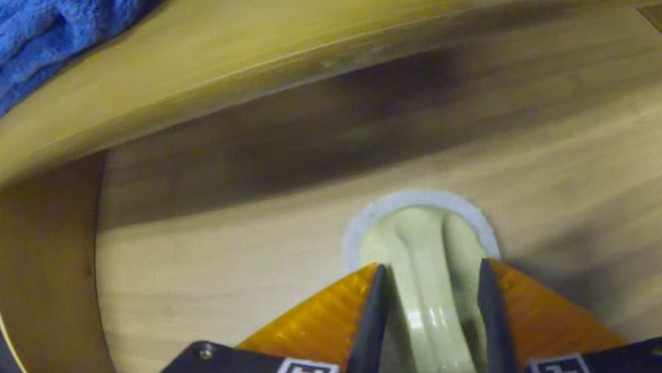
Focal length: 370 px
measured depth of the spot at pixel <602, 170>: 159 millimeters.
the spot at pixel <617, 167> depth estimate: 155 millimeters.
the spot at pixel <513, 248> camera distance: 161 millimeters.
